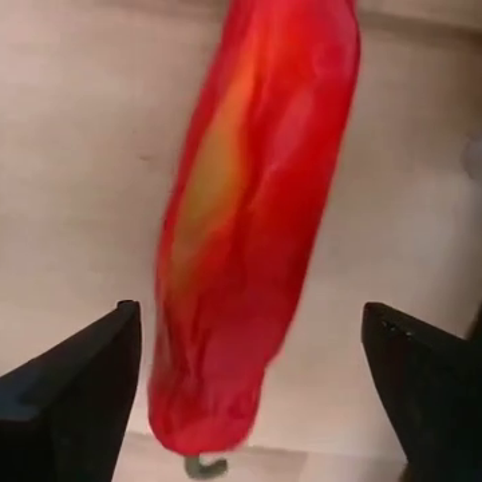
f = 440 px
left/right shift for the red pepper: left by 0.5 cm
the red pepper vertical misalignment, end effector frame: up by 2.7 cm
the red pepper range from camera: 9.0 cm
